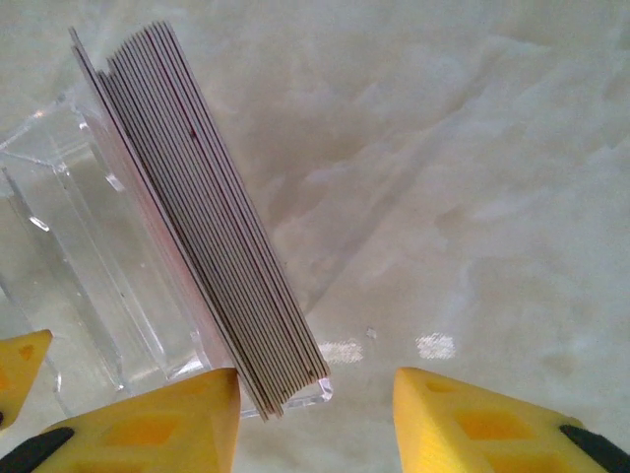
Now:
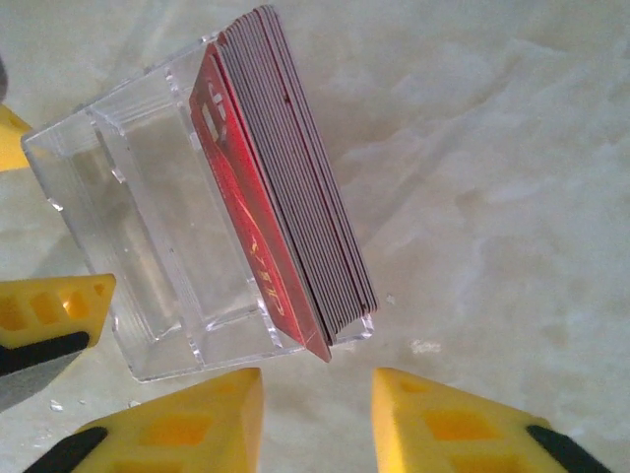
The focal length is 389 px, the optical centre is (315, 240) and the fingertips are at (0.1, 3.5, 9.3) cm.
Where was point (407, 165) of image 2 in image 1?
[377, 184]
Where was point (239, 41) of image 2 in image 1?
[129, 69]
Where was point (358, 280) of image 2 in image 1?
[300, 342]
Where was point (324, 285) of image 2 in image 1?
[260, 349]
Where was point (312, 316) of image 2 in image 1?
[249, 387]
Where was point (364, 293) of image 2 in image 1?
[309, 357]
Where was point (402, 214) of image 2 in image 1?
[376, 239]
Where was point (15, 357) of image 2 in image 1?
out of view
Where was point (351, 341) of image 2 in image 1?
[309, 403]
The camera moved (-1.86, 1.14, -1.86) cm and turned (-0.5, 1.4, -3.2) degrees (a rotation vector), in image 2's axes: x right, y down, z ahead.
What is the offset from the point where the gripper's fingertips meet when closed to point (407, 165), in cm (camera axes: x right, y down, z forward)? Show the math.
In image 1: (377, 184)
Lens distortion: small
Without the rotation = (377, 184) rotated by (0.5, -1.4, 3.2) degrees = (370, 184)
Shift in x = 370 - 407 = -37 px
Pixels from centre = 370 - 315 = 55 px
Depth = (focal length × move right - pixels from centre × move ahead) / shift = (389 × (-1.86) - 55 × (-1.86)) / (-37) = (-723.54 - (-102.3)) / (-37) = -621.24 / (-37) = 16.8 cm
Right of the camera = (x - centre x) × depth / focal length = (407 - 315) × 16.8 / 389 = 4.0 cm
Down from the camera = (y - centre y) × depth / focal length = (165 - 240) × 16.8 / 389 = -3.2 cm
Offset = (right, down, depth) - fingertips = (4.0, -3.2, 16.8) - (0.1, 3.5, 9.3) = (3.9, -6.7, 7.5) cm
Between the fingers? no
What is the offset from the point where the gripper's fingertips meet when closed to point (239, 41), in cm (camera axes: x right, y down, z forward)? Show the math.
In image 1: (129, 69)
Lens distortion: small
Without the rotation = (129, 69) rotated by (0.5, -1.4, 3.2) degrees = (127, 52)
Shift in x = 127 - 239 = -112 px
Pixels from centre = 127 - 315 = -188 px
Depth = (focal length × move right - pixels from centre × move ahead) / shift = (389 × (-1.86) - (-188) × (-1.86)) / (-112) = (-723.54 - 349.68) / (-112) = -1073.22 / (-112) = 9.6 cm
Right of the camera = (x - centre x) × depth / focal length = (239 - 315) × 9.6 / 389 = -1.9 cm
Down from the camera = (y - centre y) × depth / focal length = (41 - 240) × 9.6 / 389 = -4.9 cm
Offset = (right, down, depth) - fingertips = (-1.9, -4.9, 9.6) - (0.1, 3.5, 9.3) = (-2.0, -8.4, 0.3) cm
Between the fingers? no
